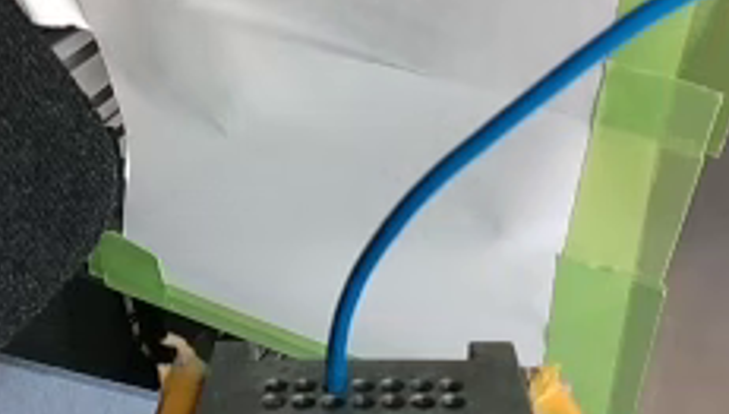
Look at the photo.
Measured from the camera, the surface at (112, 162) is 52 cm away.
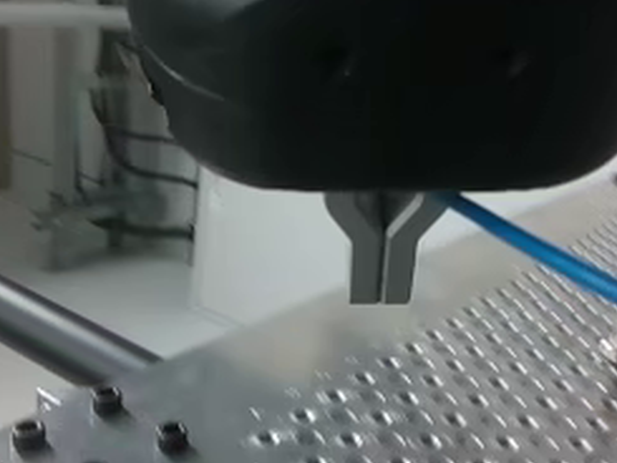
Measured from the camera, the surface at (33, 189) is 261 cm away.
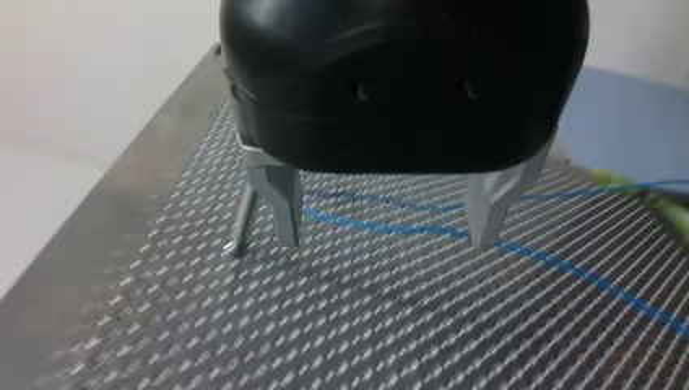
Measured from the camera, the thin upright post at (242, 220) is 41 cm away.
